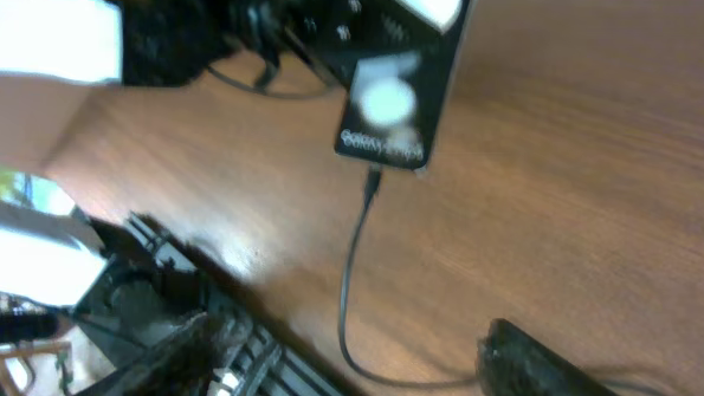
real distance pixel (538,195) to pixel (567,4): 220 millimetres.
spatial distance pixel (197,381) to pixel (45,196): 831 millimetres.
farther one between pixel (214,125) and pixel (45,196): Pixel (45,196).
